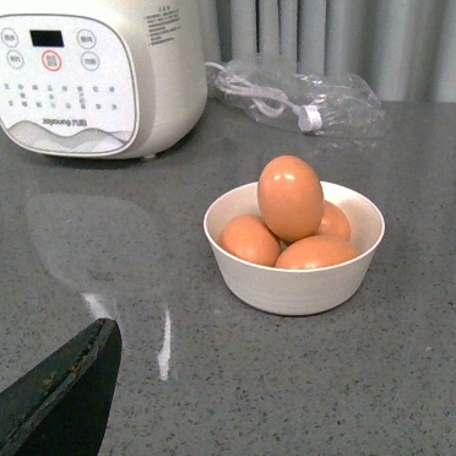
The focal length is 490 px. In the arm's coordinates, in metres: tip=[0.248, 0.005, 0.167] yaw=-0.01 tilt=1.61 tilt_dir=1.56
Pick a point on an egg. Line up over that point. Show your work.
Egg: at (288, 185)
Going straight down, the gripper lands: below the image
Gap right in the image ~ 0.002 m
Gap up in the image ~ 0.200 m
Image right, in the arm's axes = (cos(yaw), sin(yaw)) = (cos(-0.01), sin(-0.01)) = (1.000, -0.010)
Image up, in the arm's axes = (-sin(yaw), cos(yaw)) = (0.010, 1.000)
Move = gap right * image right + gap up * image up = 0.002 * (1.000, -0.010) + 0.200 * (0.010, 1.000) = (0.004, 0.200) m
Goal = tip + move = (0.248, 0.005) + (0.004, 0.200) = (0.252, 0.205) m
Distance to move = sqrt(0.004**2 + 0.200**2) = 0.200 m
Lined up already (within 0.02 m)? 0.200 >= 0.02, so no
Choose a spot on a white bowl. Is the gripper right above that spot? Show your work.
White bowl: at (277, 291)
Going straight down, the gripper lands: below the image
Gap right in the image ~ -0.006 m
Gap up in the image ~ 0.160 m
Image right, in the arm's axes = (cos(yaw), sin(yaw)) = (cos(-0.01), sin(-0.01)) = (1.000, -0.010)
Image up, in the arm's axes = (-sin(yaw), cos(yaw)) = (0.010, 1.000)
Move = gap right * image right + gap up * image up = -0.006 * (1.000, -0.010) + 0.160 * (0.010, 1.000) = (-0.004, 0.160) m
Goal = tip + move = (0.248, 0.005) + (-0.004, 0.160) = (0.244, 0.165) m
Distance to move = sqrt((-0.004)**2 + 0.160**2) = 0.160 m
Lined up (within 0.02 m)? 0.160 >= 0.02, so no
